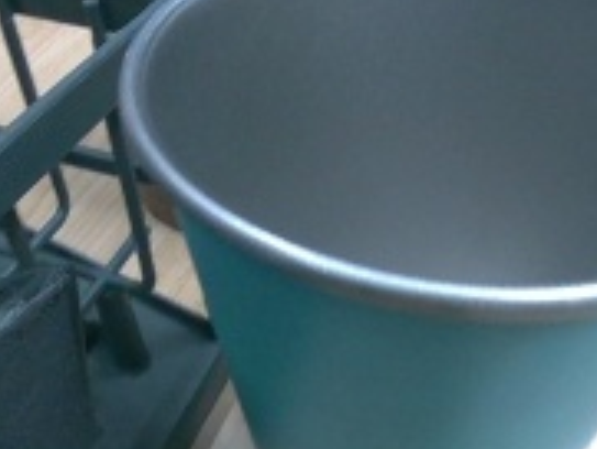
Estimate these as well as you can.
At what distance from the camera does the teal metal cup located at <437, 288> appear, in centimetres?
about 6.5 centimetres
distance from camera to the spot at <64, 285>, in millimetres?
about 83 millimetres
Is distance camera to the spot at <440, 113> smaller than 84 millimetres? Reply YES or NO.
NO
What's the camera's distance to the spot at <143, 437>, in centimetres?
about 16.3 centimetres
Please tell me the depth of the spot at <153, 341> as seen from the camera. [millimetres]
about 181 millimetres
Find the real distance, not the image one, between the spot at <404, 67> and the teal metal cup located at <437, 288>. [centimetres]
about 7.9 centimetres
